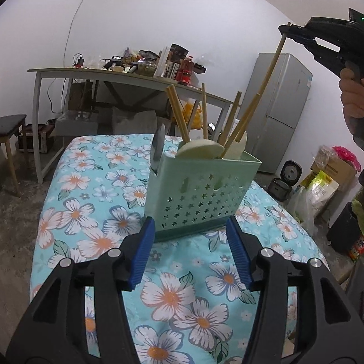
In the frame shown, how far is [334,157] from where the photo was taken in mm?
1211

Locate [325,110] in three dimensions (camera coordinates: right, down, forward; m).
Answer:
(1.840, -0.916, 1.491)

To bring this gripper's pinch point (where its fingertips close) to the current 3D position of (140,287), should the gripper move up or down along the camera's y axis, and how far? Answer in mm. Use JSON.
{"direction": "down", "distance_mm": 98}

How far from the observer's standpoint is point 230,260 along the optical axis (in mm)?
252

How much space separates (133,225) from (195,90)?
2.468 ft

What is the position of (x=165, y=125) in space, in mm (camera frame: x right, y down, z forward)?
(-141, -493, 1442)

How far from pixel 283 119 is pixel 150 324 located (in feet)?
7.564

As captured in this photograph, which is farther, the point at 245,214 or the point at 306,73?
the point at 306,73

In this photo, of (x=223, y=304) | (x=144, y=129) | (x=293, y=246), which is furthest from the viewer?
(x=144, y=129)

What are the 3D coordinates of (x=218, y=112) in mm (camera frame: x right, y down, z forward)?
(501, -949, 2187)

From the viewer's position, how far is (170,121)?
1.444 m

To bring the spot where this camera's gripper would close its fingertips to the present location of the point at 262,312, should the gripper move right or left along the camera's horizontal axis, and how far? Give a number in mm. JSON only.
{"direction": "right", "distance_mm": 20}

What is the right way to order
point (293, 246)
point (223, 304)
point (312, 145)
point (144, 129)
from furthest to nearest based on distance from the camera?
point (312, 145) > point (144, 129) > point (293, 246) > point (223, 304)

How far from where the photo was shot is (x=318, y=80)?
1.499 metres

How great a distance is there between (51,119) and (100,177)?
1.865 meters

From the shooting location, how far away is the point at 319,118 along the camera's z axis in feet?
5.234

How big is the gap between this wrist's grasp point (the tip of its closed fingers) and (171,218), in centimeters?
12.0

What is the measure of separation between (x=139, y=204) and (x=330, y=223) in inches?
85.30

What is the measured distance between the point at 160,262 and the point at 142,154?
0.337 m

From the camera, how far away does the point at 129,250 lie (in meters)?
0.081

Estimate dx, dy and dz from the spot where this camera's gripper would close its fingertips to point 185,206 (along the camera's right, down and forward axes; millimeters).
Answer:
(-2, 3, 115)

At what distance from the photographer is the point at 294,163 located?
5.207 feet

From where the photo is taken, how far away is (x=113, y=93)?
1479 mm

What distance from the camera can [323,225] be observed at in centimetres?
142.5

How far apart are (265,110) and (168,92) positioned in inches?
78.13

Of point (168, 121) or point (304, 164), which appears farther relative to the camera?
point (304, 164)

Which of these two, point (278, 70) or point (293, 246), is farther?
point (278, 70)
